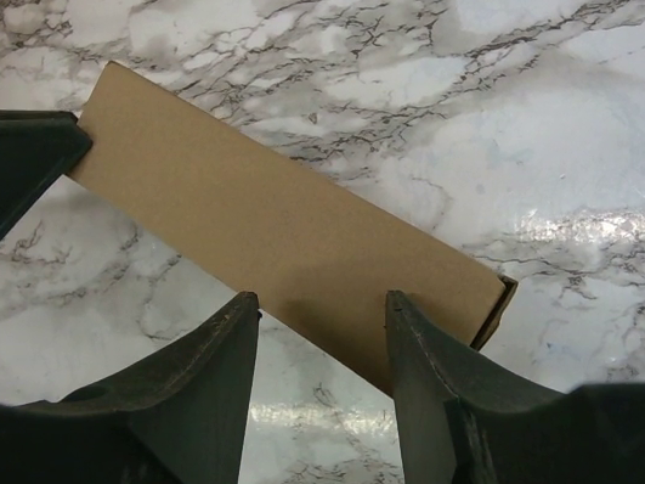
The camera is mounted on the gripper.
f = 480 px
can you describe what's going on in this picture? a plain brown cardboard box lies at an angle on a white and grey marbled surface. two dark gripper fingers reach in from the bottom, and another dark object pokes in from the left edge. light is reflecting off the shiny surface in a few spots.
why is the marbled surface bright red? it isn't red, it's white with grey veins.
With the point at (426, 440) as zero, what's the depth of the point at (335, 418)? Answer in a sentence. That's about 16.7 centimetres.
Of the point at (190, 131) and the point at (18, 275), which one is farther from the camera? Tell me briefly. Probably the point at (18, 275).
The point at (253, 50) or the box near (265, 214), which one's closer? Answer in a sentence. Pretty sure it's the box near (265, 214).
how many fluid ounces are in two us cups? two us cups is 16 fluid ounces.
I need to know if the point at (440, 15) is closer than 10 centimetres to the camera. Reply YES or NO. NO
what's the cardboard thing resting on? a marble-patterned surface
